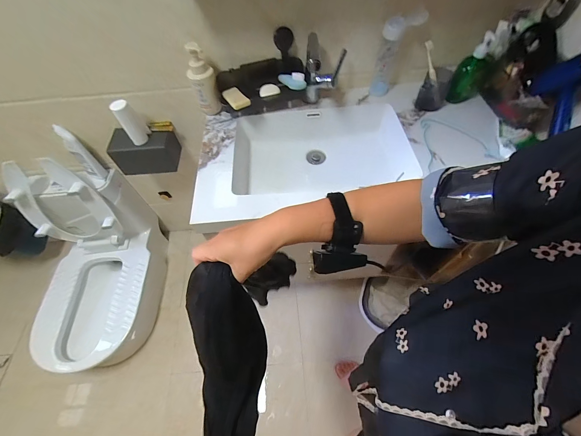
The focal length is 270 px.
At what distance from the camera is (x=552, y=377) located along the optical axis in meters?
0.178

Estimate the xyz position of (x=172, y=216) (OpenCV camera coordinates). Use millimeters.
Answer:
(-659, -7, 1482)

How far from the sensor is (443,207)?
0.299m

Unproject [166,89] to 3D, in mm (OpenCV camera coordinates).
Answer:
(-410, -425, 880)

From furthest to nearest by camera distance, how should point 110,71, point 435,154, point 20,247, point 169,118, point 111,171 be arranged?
point 20,247, point 111,171, point 169,118, point 110,71, point 435,154

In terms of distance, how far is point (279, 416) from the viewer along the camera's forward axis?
1100 millimetres

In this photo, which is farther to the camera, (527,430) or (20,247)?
(20,247)

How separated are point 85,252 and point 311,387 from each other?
1.224 m

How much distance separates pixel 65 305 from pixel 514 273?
5.126 feet

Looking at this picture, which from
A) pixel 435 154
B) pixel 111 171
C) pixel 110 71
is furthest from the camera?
pixel 111 171

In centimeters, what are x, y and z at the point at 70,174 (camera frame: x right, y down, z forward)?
(-80.7, -15.9, 97.6)

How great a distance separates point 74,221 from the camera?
1203mm

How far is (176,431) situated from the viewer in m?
1.097

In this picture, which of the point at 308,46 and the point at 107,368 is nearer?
the point at 308,46

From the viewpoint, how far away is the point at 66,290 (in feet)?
3.975

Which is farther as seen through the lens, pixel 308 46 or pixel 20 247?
pixel 20 247

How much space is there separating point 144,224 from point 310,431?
1229 mm

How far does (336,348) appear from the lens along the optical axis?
124.4 cm

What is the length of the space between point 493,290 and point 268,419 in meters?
1.146

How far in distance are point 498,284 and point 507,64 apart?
799 mm

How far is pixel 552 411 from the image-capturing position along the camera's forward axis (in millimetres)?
173

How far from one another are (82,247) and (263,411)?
1.107 m

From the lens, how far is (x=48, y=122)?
0.922 meters
